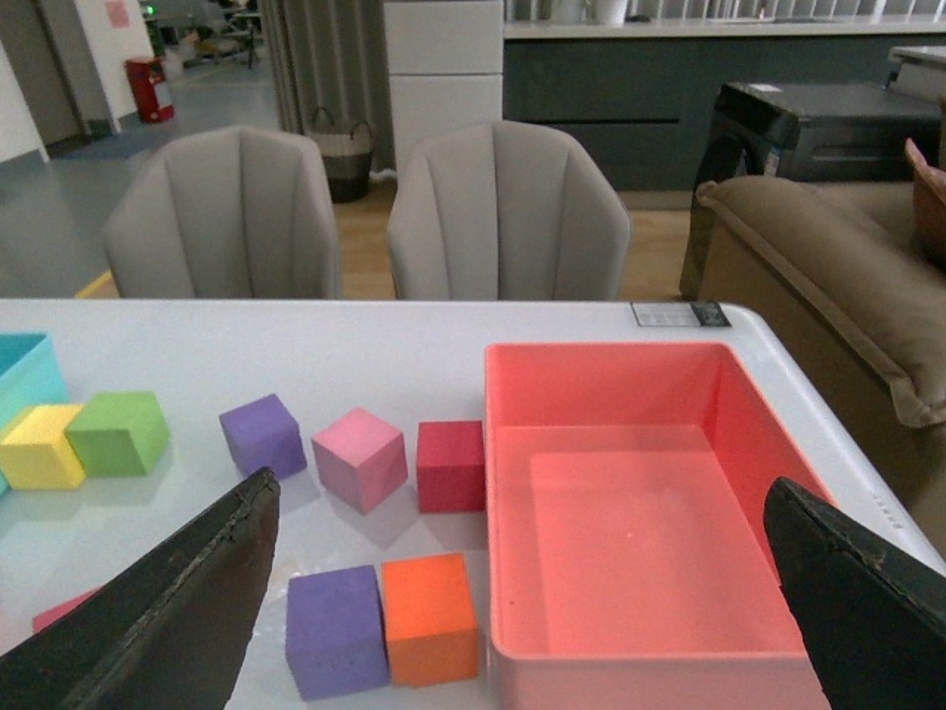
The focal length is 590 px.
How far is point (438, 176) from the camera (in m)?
1.062
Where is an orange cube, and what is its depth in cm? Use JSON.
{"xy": [432, 632], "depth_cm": 38.2}
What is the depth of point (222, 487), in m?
0.577
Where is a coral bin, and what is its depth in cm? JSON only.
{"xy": [636, 454], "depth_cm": 60.5}
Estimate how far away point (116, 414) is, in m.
0.569
